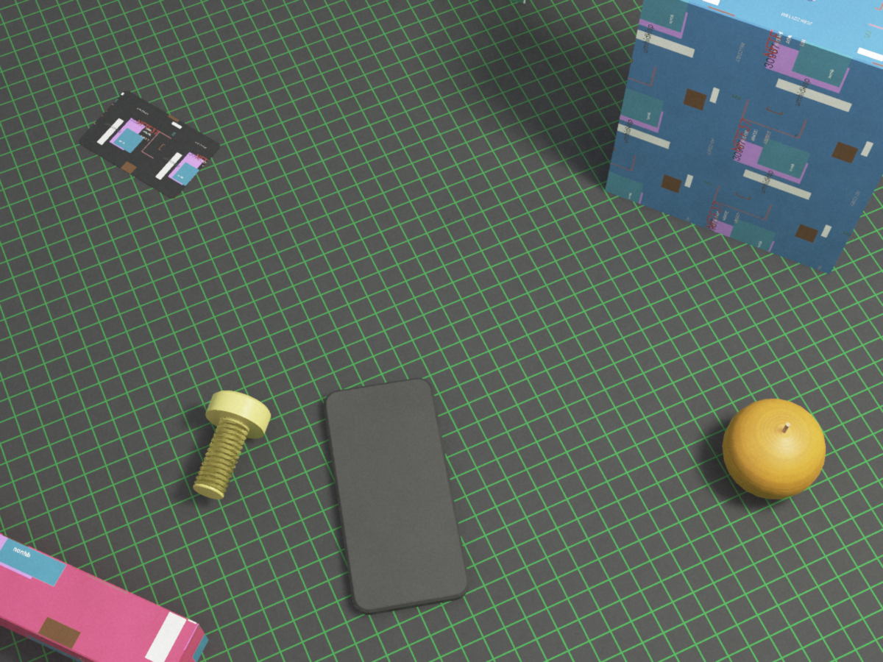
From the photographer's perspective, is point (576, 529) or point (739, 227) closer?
point (576, 529)

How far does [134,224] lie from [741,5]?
42.6 cm

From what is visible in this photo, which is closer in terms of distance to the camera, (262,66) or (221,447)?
(221,447)

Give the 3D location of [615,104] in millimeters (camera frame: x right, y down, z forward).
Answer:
(124, -161, 968)

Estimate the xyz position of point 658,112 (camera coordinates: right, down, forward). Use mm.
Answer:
(133, -134, 838)

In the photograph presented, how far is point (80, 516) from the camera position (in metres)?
0.831

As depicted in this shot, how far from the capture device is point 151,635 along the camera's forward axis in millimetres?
760

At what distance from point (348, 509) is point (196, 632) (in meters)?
0.117

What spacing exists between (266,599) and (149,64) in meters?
0.407

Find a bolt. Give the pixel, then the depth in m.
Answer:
[229, 438], 0.824 m

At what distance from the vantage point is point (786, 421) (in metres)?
0.800

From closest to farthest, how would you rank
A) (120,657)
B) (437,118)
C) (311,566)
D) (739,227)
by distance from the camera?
(120,657)
(311,566)
(739,227)
(437,118)

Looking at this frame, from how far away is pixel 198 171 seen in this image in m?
0.942

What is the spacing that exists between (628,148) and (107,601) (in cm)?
42.6

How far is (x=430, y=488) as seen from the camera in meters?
0.831

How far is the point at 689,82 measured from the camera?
2.629ft

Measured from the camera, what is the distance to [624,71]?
0.981 metres

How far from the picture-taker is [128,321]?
89.1cm
